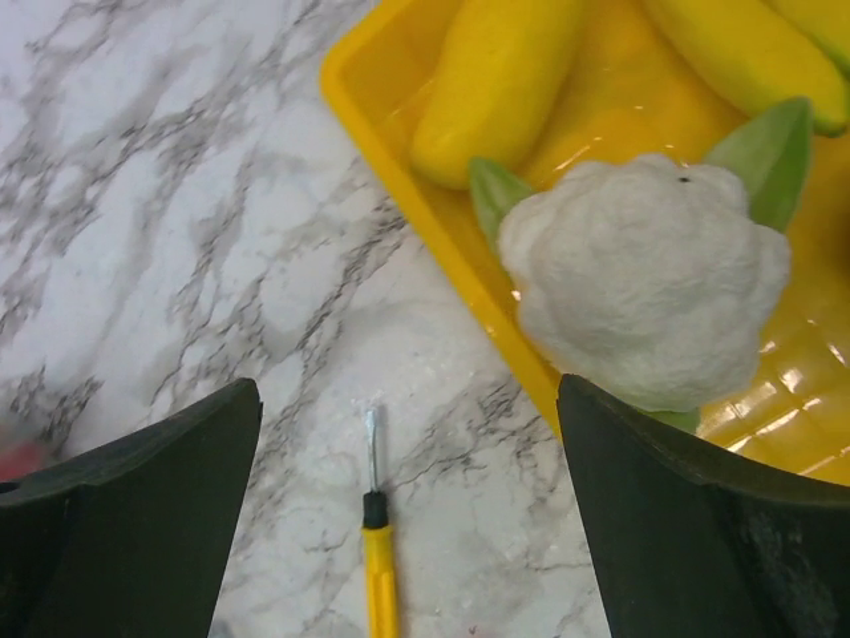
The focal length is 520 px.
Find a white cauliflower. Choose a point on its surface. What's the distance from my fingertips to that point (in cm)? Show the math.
Where the fingertips would meet: pixel (407, 391), depth ≈ 14.9 cm
White cauliflower: pixel (643, 287), depth ≈ 19.4 cm
Ahead = object depth - fingertip depth = 19.4 - 14.9 = 4.5 cm
Right of the fingertips ≈ 8.6 cm
Down from the fingertips ≈ -3.2 cm
Total distance = √(ahead² + right² + down²) = √(4.5² + 8.6² + (-3.2)²) = 10.2 cm
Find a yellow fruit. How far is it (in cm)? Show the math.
Pixel: (500, 80)
Opposite edges: (436, 67), (552, 105)
Apparent span = √((552 - 436)² + (105 - 67)²) = 122 px
Actual span ≈ 5.9 cm
Depth = focal length × actual span / apparent span = 520 × 5.9 / 122 = 25.1 cm
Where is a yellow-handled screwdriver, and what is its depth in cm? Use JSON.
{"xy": [380, 572], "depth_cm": 29.6}
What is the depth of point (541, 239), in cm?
21.6
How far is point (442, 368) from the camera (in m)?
0.301
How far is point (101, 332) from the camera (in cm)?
37.2
